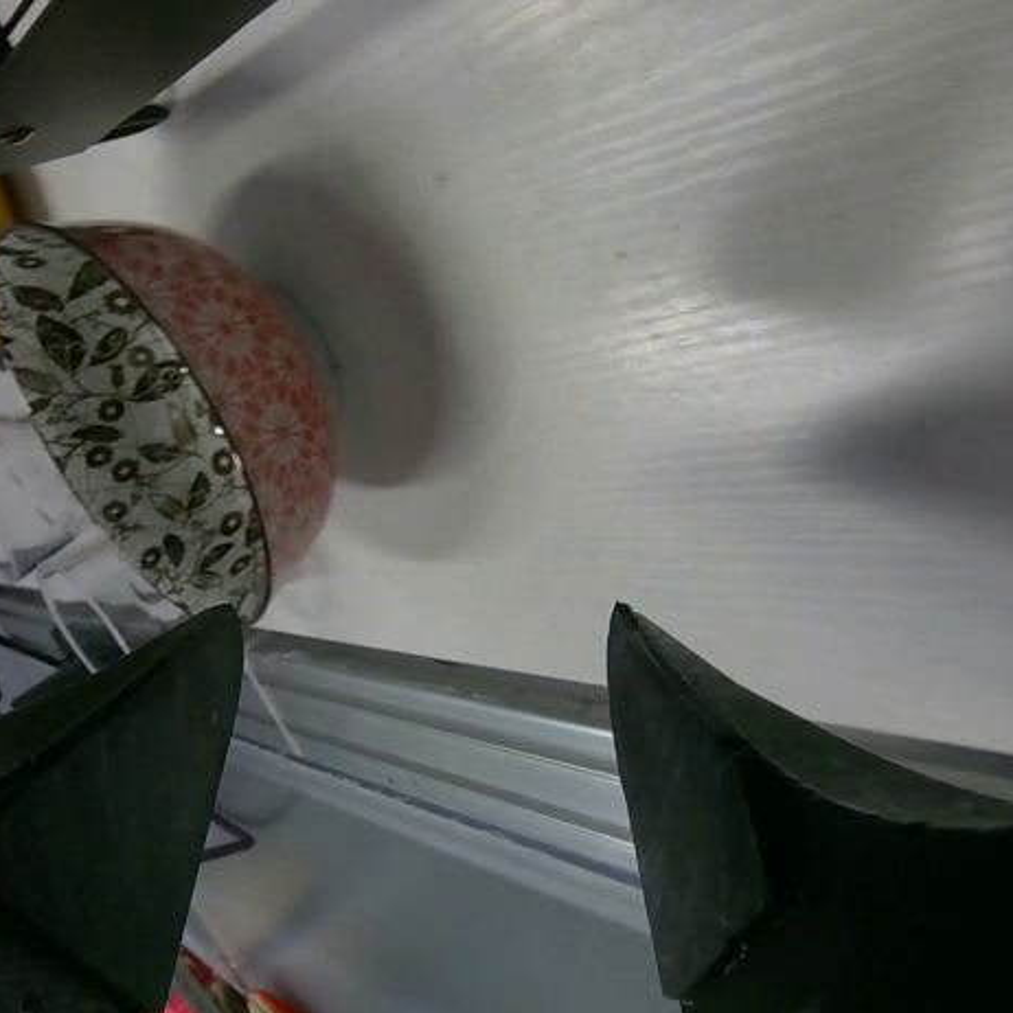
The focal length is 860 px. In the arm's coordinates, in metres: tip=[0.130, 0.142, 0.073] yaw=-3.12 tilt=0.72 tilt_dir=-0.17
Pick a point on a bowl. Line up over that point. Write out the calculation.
Bowl: at (183, 483)
Where the gripper would land: (632, 447)
Gap right in the image ≈ -0.137 m
Gap up in the image ≈ -0.064 m
Image right, in the arm's axes = (cos(yaw), sin(yaw)) = (cos(-3.12), sin(-3.12)) = (-1.000, -0.022)
Image up, in the arm's axes = (-sin(yaw), cos(yaw)) = (0.022, -1.000)
Move = gap right × image right + gap up × image up = -0.137 × (-1.000, -0.022) + (-0.064) × (0.022, -1.000) = (0.136, 0.067) m
New position = tip + move = (0.130, 0.142) + (0.136, 0.067) = (0.266, 0.209) m
Length of the move = √(0.136² + 0.067²) = 0.152 m
Lined up already (within 0.02 m)? 0.152 ≥ 0.02, so no
